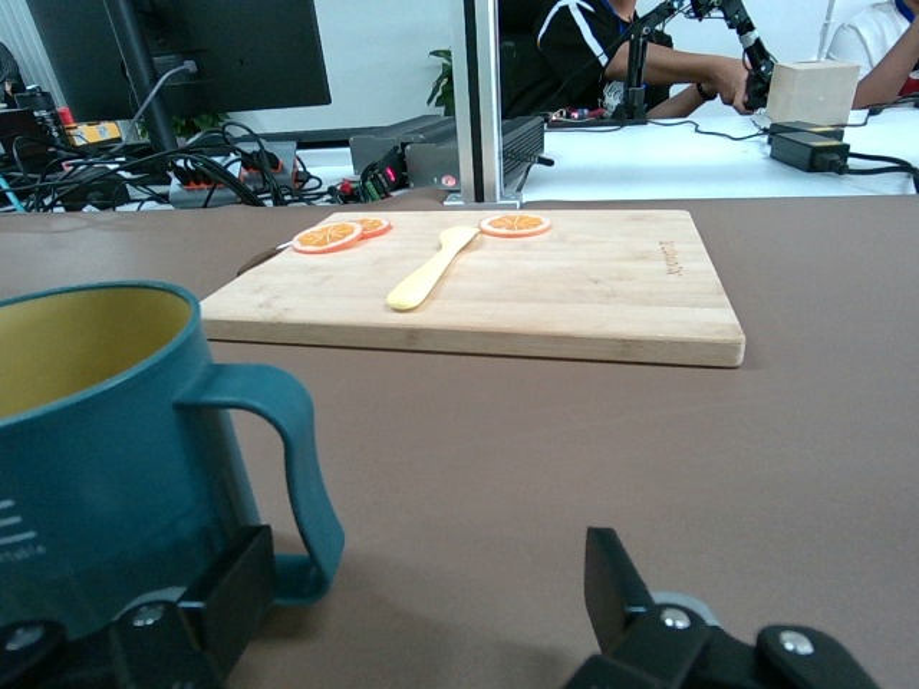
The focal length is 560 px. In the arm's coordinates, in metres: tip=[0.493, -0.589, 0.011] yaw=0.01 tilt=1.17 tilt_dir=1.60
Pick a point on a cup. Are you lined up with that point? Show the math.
Cup: pixel (125, 491)
Spot straight below the gripper: (435, 604)
Gap right in the picture ~ -0.061 m
Gap up in the picture ~ -0.022 m (measured parallel to the ground, though from here the point appears above the landing spot)
Picture right, in the arm's axes = (cos(yaw), sin(yaw)) = (cos(0.01), sin(0.01)) = (1.000, 0.010)
Picture up, in the arm's axes = (-sin(yaw), cos(yaw)) = (-0.010, 1.000)
Move = gap right * picture right + gap up * picture up = -0.061 * (1.000, 0.010) + (-0.022) * (-0.010, 1.000) = (-0.061, -0.023) m
Target = tip + move = (0.493, -0.589) + (-0.061, -0.023) = (0.432, -0.612) m
Length of the move = sqrt((-0.061)**2 + (-0.023)**2) = 0.065 m
Lined up (within 0.02 m)? 0.065 >= 0.02, so no
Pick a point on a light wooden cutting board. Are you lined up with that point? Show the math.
Light wooden cutting board: pixel (618, 286)
Spot straight below the gripper: (435, 604)
Gap right in the picture ~ 0.107 m
Gap up in the picture ~ 0.203 m
Picture right, in the arm's axes = (cos(yaw), sin(yaw)) = (cos(0.01), sin(0.01)) = (1.000, 0.010)
Picture up, in the arm's axes = (-sin(yaw), cos(yaw)) = (-0.010, 1.000)
Move = gap right * picture right + gap up * picture up = 0.107 * (1.000, 0.010) + 0.203 * (-0.010, 1.000) = (0.105, 0.204) m
Target = tip + move = (0.493, -0.589) + (0.105, 0.204) = (0.598, -0.385) m
Length of the move = sqrt(0.105**2 + 0.204**2) = 0.229 m
Lined up (within 0.02 m)? 0.229 >= 0.02, so no
